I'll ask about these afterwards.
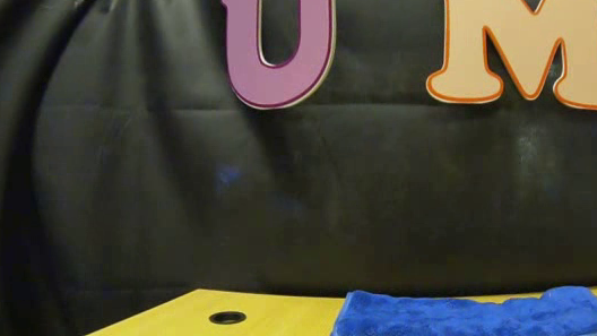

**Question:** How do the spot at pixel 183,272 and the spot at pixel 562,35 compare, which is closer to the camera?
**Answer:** The spot at pixel 562,35

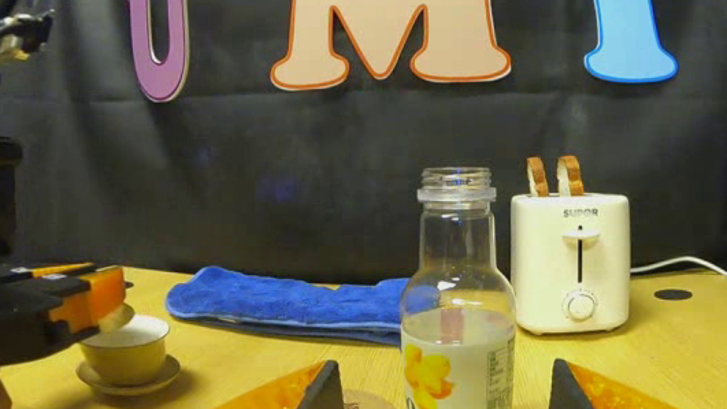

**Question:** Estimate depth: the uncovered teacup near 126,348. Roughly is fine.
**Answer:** Roughly 0.31m

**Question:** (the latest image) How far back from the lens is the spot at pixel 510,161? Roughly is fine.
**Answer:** Roughly 0.66m

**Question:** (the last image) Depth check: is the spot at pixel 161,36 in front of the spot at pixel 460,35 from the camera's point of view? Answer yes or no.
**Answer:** No

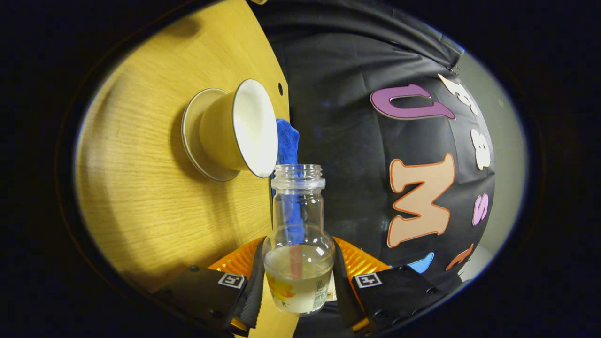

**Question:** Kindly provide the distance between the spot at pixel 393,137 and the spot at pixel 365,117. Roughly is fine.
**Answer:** Roughly 0.14m

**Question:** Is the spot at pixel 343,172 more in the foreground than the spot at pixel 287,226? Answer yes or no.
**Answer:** No

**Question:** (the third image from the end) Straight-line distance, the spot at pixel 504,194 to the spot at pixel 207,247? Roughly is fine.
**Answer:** Roughly 0.50m

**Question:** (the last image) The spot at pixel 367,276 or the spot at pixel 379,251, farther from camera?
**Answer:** The spot at pixel 379,251

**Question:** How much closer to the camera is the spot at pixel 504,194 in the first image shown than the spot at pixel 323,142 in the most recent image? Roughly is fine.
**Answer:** 0.09m

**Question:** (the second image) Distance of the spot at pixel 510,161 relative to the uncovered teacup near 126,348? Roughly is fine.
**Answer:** Roughly 0.59m

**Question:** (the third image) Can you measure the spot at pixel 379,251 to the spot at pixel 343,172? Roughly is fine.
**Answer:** Roughly 0.40m

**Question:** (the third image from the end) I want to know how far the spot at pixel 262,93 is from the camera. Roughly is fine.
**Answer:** Roughly 0.58m

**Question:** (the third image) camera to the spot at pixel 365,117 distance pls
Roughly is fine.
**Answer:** Roughly 0.51m

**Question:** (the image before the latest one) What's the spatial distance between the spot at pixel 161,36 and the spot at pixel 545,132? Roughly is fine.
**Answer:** Roughly 0.75m

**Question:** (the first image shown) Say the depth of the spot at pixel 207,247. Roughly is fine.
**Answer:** Roughly 0.62m

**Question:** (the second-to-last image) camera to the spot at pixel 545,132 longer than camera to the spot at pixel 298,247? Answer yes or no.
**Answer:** No

